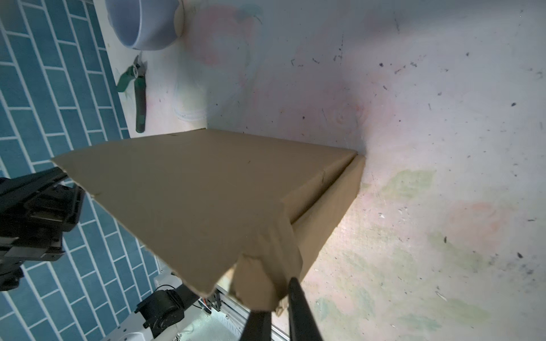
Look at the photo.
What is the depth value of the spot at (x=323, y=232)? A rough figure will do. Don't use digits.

sixteen centimetres

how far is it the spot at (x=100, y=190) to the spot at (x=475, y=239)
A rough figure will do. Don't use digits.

thirty-one centimetres

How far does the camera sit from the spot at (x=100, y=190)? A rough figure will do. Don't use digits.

thirteen centimetres

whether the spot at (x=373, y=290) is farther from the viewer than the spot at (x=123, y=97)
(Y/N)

N

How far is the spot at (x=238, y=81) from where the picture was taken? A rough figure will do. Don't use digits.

thirty centimetres

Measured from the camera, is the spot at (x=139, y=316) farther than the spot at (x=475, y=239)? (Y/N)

Y

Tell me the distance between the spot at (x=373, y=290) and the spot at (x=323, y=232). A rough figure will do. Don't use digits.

sixteen centimetres

